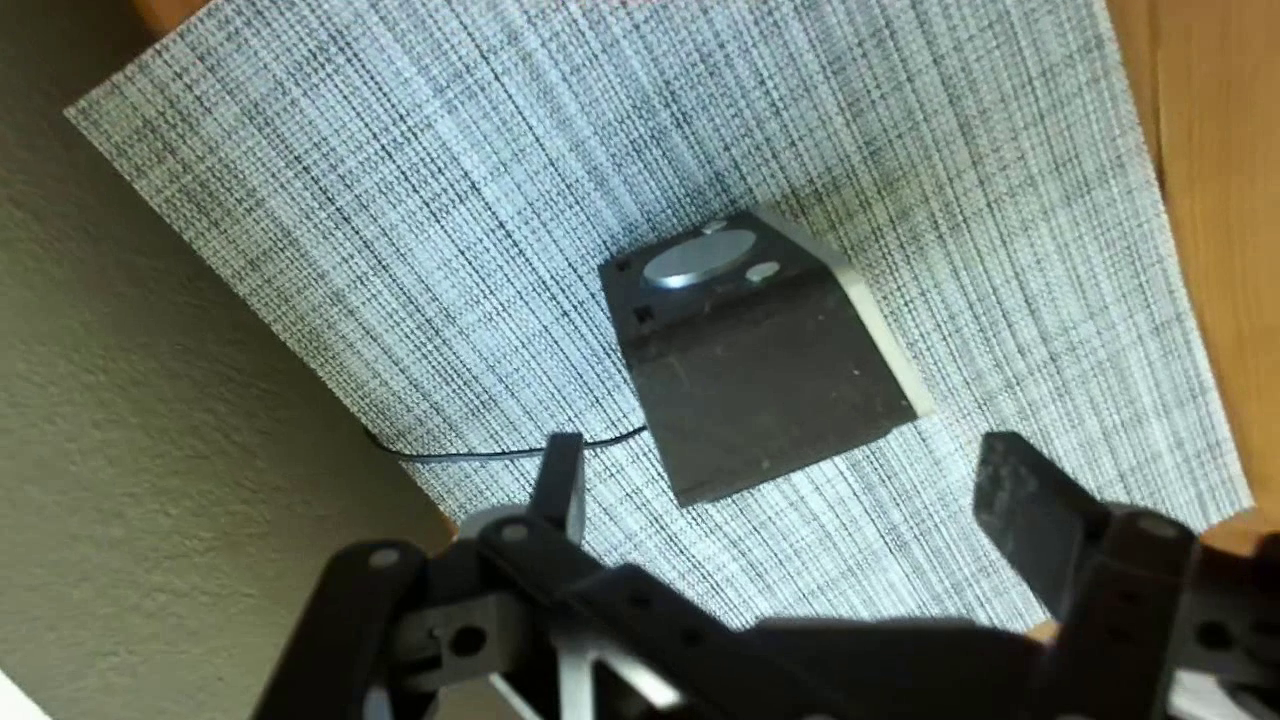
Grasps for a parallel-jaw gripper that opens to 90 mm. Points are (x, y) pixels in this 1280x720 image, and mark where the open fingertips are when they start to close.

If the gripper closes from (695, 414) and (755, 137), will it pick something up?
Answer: No

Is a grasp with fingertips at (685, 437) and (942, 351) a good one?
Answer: No

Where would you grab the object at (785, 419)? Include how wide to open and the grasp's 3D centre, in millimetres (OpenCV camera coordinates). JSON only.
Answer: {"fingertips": [[627, 413], [889, 319]], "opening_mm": 90, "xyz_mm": [37, 1, 237]}

